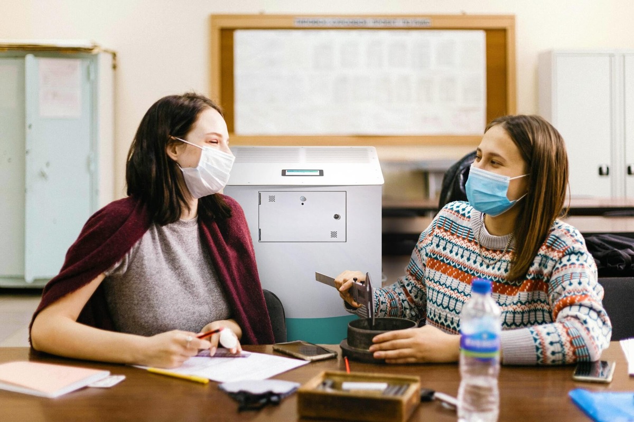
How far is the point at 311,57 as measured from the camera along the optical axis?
4.47 meters

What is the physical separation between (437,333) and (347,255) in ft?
2.39

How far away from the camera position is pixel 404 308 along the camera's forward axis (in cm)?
150

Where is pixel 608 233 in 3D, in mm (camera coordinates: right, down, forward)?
(1117, 88, 2160)

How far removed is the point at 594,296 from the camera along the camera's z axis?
1.10 meters

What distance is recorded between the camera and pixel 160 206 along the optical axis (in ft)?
4.48

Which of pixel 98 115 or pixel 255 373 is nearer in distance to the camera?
pixel 255 373

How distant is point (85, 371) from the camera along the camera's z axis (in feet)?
3.31

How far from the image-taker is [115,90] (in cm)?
448

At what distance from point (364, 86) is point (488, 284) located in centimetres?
387

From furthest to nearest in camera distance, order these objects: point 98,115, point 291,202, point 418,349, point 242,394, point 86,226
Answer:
point 98,115, point 291,202, point 86,226, point 418,349, point 242,394

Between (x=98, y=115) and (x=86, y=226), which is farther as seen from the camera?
(x=98, y=115)

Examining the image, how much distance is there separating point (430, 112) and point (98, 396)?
3968 millimetres

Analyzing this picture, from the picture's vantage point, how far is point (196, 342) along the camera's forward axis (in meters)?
1.05

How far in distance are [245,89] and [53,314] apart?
353 cm

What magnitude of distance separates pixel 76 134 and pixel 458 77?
294 centimetres

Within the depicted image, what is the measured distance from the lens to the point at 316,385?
85 cm

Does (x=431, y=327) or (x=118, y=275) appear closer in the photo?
(x=431, y=327)

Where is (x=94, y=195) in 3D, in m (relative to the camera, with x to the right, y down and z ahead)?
(-1.62, -0.11, 4.12)

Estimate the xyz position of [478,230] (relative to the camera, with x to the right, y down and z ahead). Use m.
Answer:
(0.39, 0.05, 1.35)

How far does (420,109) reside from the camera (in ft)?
14.8

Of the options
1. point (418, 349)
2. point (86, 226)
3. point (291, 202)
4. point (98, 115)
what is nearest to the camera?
point (418, 349)

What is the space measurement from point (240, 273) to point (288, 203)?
351 millimetres
